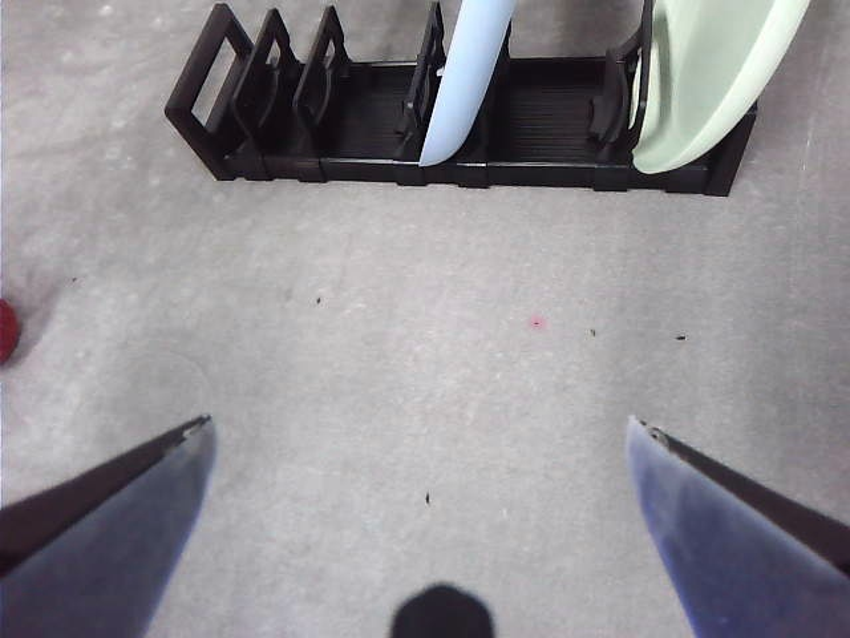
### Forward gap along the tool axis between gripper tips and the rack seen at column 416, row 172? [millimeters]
~344 millimeters.

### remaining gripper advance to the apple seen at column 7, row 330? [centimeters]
~30.0 centimeters.

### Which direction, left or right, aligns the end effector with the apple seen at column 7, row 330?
Left.

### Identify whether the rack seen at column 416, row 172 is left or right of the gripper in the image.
Left.

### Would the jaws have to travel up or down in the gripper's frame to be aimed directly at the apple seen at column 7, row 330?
Down.

